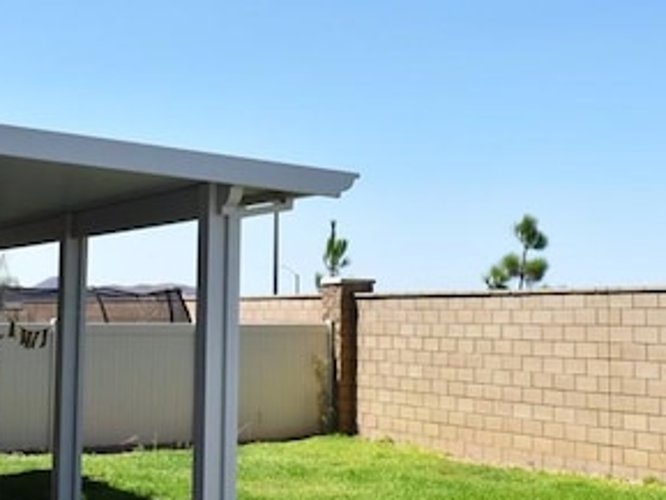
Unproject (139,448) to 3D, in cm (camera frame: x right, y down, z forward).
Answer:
(-228, 233, 1233)

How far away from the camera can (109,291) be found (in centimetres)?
1632

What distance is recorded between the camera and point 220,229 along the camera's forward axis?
5032 mm

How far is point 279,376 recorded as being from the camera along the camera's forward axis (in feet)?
43.8

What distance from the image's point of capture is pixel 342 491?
9.17 m

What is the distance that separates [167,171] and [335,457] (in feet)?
24.0

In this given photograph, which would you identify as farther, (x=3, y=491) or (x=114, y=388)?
(x=114, y=388)

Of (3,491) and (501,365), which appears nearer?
(3,491)

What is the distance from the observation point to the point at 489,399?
36.7 feet

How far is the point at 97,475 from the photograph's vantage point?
9.94 metres

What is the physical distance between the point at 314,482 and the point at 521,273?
23476 mm

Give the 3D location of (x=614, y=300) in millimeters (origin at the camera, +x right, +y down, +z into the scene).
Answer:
(2682, 484, 9878)

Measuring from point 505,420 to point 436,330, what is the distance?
4.77 feet

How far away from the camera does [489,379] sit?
11185 millimetres

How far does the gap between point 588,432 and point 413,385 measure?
2718 mm

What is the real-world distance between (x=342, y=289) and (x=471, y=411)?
279cm

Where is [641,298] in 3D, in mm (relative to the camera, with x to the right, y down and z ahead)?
(2865, 449, 9600)

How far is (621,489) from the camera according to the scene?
358 inches

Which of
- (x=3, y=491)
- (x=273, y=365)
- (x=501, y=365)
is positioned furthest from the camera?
(x=273, y=365)

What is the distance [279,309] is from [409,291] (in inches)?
116

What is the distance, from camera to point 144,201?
5.67 metres

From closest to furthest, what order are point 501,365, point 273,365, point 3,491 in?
point 3,491 < point 501,365 < point 273,365

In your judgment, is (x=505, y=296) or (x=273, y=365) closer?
(x=505, y=296)
